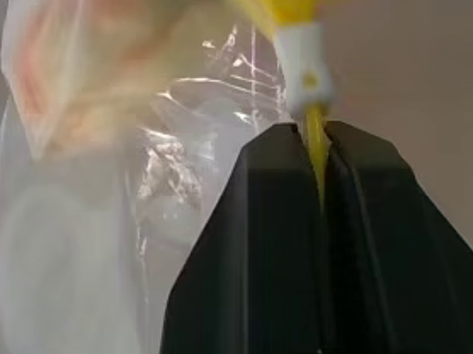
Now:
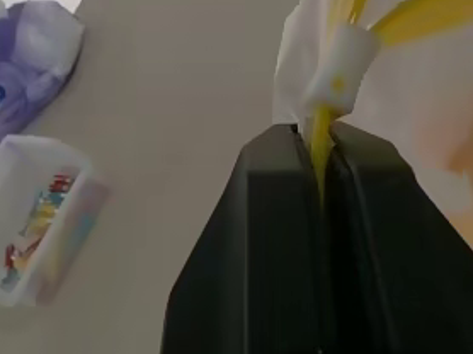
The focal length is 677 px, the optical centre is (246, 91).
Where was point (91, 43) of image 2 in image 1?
out of view
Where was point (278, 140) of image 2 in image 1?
on the gripper
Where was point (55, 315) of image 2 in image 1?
out of view
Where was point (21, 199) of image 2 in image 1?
out of view
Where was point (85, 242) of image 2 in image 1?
out of view
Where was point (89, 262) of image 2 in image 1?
out of view
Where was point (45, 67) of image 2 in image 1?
out of view
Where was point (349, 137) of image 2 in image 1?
on the gripper
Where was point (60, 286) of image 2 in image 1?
out of view
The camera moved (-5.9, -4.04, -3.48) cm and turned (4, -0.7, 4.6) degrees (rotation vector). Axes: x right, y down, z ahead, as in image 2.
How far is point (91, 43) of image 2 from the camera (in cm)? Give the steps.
Same point in image 1: out of view, so can't triangulate
Depth by eye ~ 64.8 cm
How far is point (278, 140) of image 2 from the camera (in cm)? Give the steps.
Same point in image 1: it moves with the camera, so can't triangulate
Depth by eye ~ 8.5 cm
